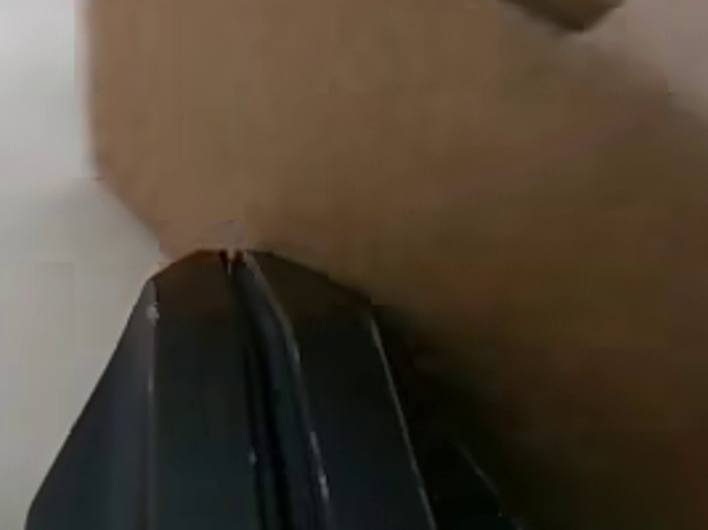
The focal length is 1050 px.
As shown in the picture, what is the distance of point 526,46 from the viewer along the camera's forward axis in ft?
0.210

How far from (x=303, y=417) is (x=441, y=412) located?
12 mm

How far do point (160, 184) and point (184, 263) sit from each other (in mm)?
25

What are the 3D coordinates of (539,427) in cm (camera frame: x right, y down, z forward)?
(1.2, 1.1, 7.1)

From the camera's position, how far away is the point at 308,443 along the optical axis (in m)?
0.066

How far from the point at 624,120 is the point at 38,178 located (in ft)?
0.258

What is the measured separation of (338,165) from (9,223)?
0.167ft

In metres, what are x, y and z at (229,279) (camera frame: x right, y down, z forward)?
(-0.010, 0.001, 0.085)

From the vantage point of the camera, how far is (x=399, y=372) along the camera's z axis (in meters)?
0.076

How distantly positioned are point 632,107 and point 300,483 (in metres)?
0.029

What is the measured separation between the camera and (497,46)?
65 millimetres

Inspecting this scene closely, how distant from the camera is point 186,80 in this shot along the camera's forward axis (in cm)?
9.5

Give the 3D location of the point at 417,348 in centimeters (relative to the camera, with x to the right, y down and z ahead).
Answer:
(0.4, 0.6, 7.8)

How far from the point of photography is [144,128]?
0.354 ft

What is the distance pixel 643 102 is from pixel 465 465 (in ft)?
0.085

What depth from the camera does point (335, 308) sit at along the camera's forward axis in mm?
78

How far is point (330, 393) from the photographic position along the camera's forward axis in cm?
7.0

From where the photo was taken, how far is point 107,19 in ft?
0.345
